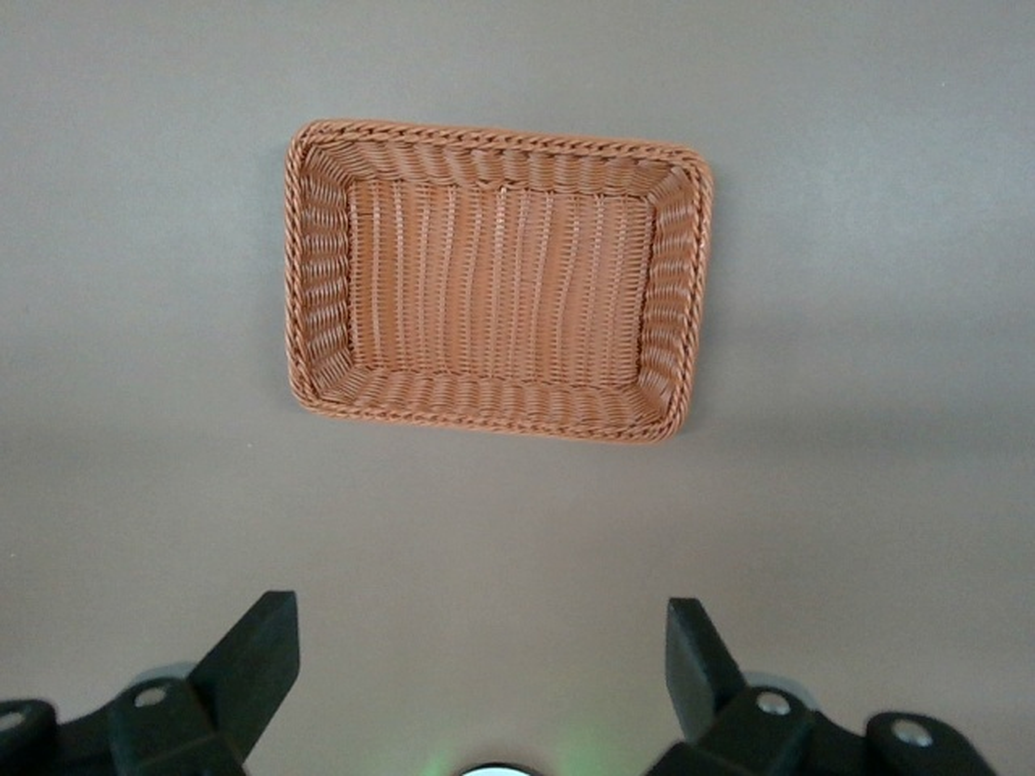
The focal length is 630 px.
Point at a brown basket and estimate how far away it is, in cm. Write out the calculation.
Position in the image: (490, 278)
Edge pixels: (286, 264), (701, 296)
Span in the image = √((701 - 286)² + (296 - 264)²) = 416 px
Physical span ≈ 34.5 cm
Depth = focal length · physical span / span in the image = 630 · 34.5 / 416 = 52.2 cm
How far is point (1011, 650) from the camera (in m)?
0.632
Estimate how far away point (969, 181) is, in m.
0.544
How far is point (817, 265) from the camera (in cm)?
56.3
